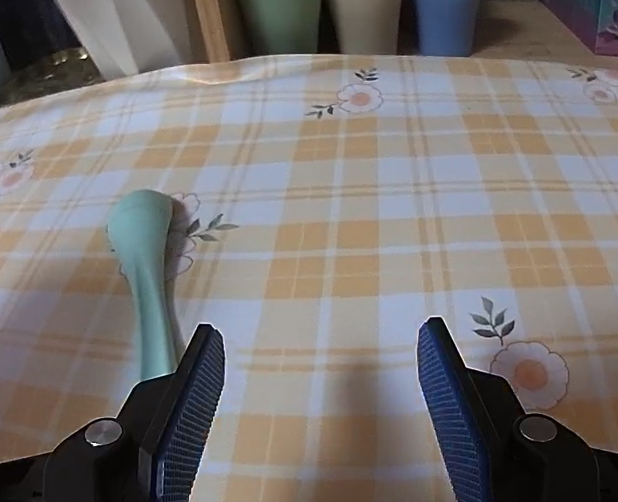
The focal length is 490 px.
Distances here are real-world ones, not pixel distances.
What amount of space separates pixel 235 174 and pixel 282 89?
9.2 cm

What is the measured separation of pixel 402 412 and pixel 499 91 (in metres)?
0.255

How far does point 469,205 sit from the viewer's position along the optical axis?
238 mm

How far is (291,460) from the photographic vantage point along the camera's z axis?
15.6 centimetres

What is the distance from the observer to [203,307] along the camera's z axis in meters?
0.212

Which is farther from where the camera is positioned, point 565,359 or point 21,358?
point 21,358

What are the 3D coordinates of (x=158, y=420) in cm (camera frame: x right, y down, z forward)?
(-2.7, 3.1, 8.4)

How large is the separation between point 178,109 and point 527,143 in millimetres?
239

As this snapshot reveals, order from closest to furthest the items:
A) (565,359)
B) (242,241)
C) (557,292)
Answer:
1. (565,359)
2. (557,292)
3. (242,241)

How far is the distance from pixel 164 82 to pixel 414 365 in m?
0.300

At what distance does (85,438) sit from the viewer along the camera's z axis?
75 mm

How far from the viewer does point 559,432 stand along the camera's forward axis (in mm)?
74

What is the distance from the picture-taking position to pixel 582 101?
0.303 metres

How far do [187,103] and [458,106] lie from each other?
192 mm

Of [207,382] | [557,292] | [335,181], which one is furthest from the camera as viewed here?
[335,181]

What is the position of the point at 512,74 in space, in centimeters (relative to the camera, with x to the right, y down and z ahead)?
(15.7, -13.4, 34.0)

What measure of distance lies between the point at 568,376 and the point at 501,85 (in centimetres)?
24.0

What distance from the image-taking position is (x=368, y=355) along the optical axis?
18.4 cm

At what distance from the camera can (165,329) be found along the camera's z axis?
0.198 metres

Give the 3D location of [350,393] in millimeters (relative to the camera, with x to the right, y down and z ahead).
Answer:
(15, 52, 173)

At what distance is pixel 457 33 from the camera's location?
40.5 cm

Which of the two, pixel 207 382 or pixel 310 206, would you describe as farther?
pixel 310 206
